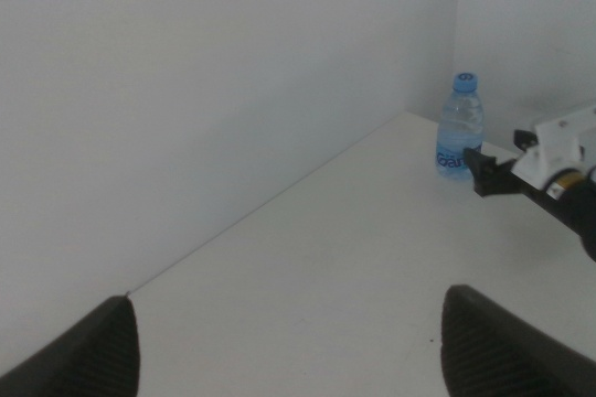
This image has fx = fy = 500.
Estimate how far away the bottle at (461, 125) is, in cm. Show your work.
Physical span ~ 16.4 cm
Edges: (451, 179), (472, 73)
Span in pixels = sqrt((472 - 451)**2 + (179 - 73)**2) = 108 px
Depth = focal length * physical span / span in pixels = 500 * 16.4 / 108 = 75.9 cm
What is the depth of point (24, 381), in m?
0.078
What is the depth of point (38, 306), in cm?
62.1
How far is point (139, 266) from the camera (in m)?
0.697
